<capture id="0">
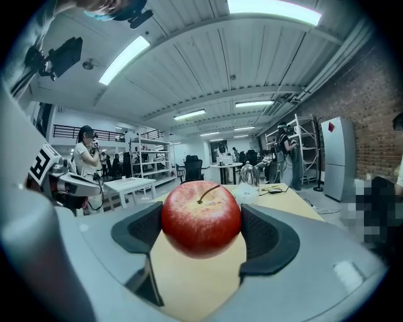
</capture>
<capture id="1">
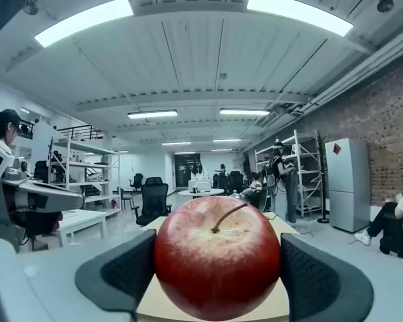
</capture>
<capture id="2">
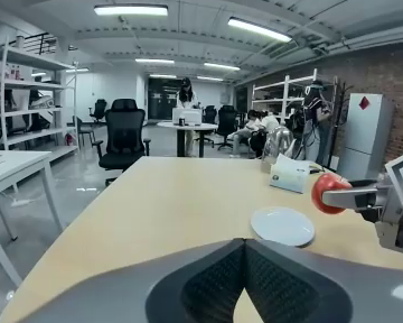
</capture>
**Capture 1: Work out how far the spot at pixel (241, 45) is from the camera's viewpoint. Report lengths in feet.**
5.8

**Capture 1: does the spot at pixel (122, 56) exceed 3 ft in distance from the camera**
yes

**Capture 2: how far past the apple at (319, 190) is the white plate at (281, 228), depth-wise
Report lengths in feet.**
0.3

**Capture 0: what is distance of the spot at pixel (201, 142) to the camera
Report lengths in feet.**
17.1

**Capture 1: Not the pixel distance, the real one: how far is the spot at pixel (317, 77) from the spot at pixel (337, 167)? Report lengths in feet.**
5.8

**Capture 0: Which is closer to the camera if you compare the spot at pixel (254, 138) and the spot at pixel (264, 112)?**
spot at pixel (264, 112)

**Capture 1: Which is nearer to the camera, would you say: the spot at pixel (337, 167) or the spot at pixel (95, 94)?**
spot at pixel (337, 167)

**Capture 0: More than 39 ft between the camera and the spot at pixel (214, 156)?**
no

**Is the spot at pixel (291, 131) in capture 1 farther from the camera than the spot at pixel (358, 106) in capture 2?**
yes

